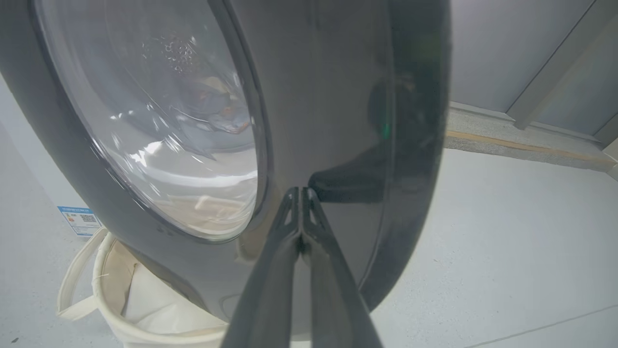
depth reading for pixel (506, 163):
148 cm
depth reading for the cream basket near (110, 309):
30 cm
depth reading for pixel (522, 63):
147 cm
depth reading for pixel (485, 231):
95 cm
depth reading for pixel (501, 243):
91 cm
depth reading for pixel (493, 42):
134 cm
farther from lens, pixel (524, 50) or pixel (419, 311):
Pixel (524, 50)
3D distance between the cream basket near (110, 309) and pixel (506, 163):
196 cm
